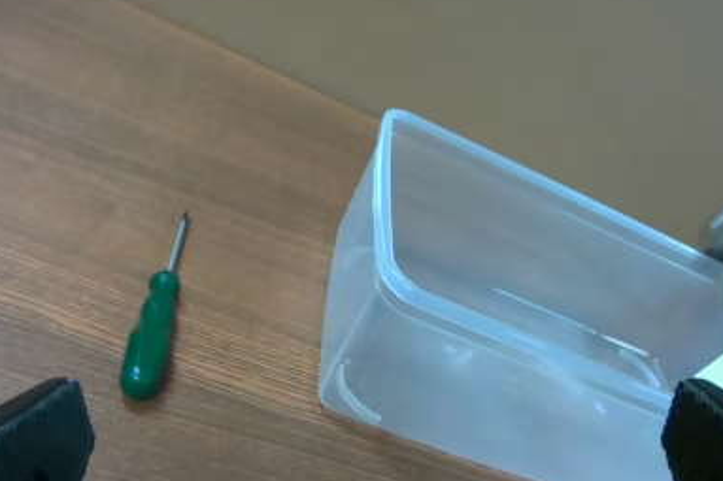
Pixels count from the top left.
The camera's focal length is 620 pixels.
Would cropping away the right half of this picture keep the part of the container near 525,314 in view? Return JSON.
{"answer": "no"}
With the gripper at the image centre, which of its sides is more likely to bump the container near 525,314, left or right? Return JSON.
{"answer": "right"}
